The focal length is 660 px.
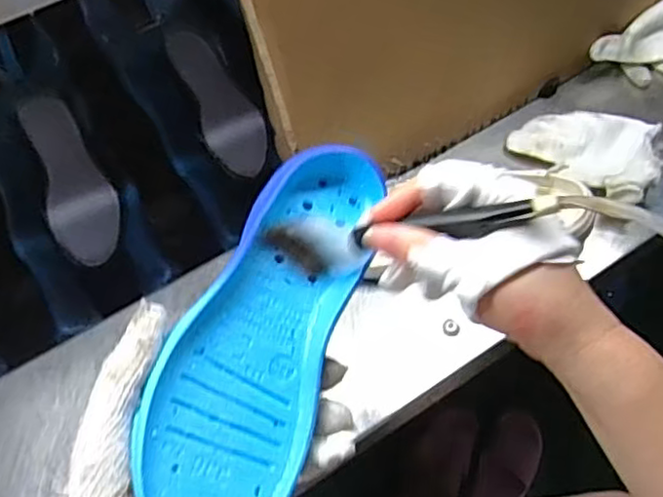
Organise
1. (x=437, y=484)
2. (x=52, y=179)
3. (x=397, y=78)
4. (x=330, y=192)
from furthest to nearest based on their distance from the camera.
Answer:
(x=437, y=484)
(x=52, y=179)
(x=397, y=78)
(x=330, y=192)

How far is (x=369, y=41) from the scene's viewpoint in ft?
1.91

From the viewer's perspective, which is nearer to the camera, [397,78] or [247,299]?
[247,299]

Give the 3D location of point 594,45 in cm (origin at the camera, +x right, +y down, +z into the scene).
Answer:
(30.9, -24.0, 75.0)

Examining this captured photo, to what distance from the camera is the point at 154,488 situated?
32.5cm

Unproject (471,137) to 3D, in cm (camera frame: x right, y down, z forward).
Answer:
(16.1, -12.7, 74.9)

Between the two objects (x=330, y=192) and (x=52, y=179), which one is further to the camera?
(x=52, y=179)

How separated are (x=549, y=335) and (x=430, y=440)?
0.98 m

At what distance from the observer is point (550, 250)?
31.0 centimetres

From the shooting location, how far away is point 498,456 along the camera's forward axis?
1.25 meters

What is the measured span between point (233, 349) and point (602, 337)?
190mm

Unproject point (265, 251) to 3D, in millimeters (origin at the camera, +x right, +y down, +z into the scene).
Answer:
(-36, 2, 381)

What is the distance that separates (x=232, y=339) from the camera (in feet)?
1.20

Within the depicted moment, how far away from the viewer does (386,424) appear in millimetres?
604

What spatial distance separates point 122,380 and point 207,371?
4.2 centimetres

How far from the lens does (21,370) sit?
0.65m

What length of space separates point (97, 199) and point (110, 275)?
8.8cm

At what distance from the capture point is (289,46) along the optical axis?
0.53m

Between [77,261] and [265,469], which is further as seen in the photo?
[77,261]

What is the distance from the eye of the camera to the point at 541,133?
71.3cm

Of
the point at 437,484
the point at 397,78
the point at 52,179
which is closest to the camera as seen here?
the point at 397,78

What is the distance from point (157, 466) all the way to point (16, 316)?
2.011 ft

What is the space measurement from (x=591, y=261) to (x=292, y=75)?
360mm
